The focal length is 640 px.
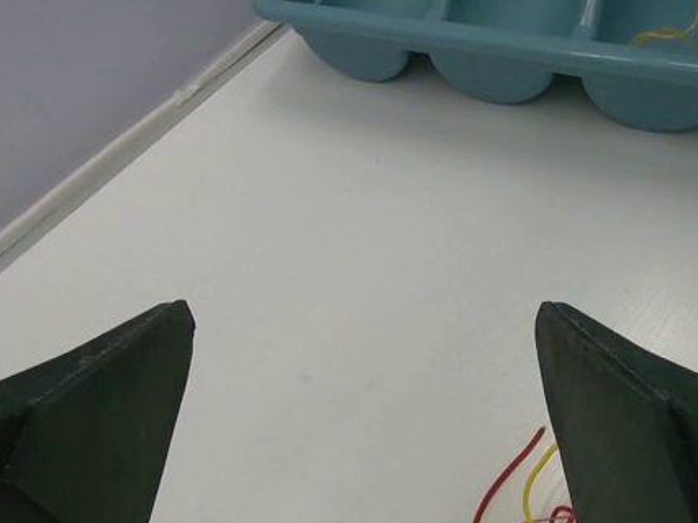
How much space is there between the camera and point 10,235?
57.7 centimetres

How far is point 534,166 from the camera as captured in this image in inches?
18.70

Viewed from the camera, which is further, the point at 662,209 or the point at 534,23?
the point at 534,23

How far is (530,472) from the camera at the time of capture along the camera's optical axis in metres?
0.36

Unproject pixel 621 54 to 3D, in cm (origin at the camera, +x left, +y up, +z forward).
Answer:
(-17.6, 13.3, 39.8)

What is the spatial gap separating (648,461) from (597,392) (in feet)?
0.07

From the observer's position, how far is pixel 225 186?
1.782ft

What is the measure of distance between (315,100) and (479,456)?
0.34 metres

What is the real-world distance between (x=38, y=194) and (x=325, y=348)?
0.33 m

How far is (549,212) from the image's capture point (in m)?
0.45

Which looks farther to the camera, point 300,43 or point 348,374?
point 300,43

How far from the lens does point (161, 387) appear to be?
133mm

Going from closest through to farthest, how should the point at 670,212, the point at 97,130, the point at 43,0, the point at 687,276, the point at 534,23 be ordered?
1. the point at 687,276
2. the point at 670,212
3. the point at 43,0
4. the point at 534,23
5. the point at 97,130

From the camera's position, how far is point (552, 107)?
19.80 inches

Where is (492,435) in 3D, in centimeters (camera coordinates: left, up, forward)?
(-8.5, -10.2, 37.6)

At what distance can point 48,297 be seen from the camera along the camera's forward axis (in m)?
0.52

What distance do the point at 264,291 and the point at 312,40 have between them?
216 millimetres

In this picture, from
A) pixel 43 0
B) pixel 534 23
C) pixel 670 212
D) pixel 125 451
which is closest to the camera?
pixel 125 451

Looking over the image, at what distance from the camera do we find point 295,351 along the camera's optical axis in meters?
0.44

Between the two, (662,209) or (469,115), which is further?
(469,115)

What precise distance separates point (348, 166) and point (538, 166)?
0.494ft

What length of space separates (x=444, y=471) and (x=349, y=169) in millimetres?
250

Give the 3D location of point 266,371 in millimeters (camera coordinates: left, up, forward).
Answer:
(55, -74, 438)
